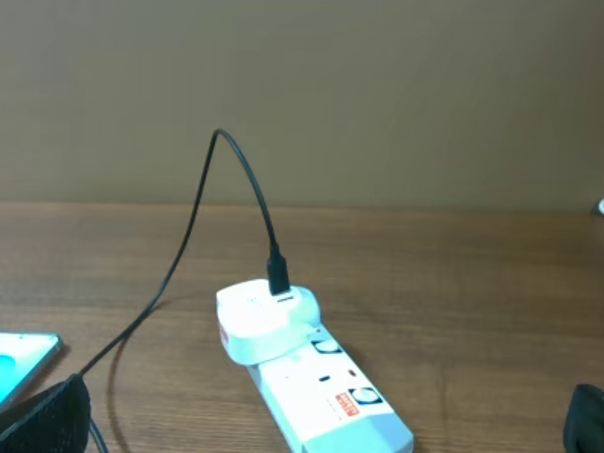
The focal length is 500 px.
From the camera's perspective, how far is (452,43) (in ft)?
1.759

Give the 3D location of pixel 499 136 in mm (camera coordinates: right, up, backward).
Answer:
(236, 107, -578)

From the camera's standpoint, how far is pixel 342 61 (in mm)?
559

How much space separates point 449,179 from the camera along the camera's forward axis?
0.610m

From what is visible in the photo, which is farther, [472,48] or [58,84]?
[58,84]

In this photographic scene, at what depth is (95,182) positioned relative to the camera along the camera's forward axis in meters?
0.664

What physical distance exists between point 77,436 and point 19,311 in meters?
0.413

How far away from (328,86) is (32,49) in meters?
0.349

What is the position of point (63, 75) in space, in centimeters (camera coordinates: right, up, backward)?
(-28.4, 18.0, -60.2)

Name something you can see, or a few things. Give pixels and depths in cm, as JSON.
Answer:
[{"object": "white adaptor", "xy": [269, 319], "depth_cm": 33.5}]

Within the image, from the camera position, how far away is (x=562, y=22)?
0.513 metres

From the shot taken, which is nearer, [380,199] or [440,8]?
[440,8]

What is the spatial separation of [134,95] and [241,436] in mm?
441

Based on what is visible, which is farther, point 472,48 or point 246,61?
point 246,61

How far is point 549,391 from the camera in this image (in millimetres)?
339

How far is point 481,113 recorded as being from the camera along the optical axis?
568 millimetres

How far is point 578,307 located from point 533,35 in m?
0.296

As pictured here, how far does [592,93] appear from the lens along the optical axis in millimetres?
543
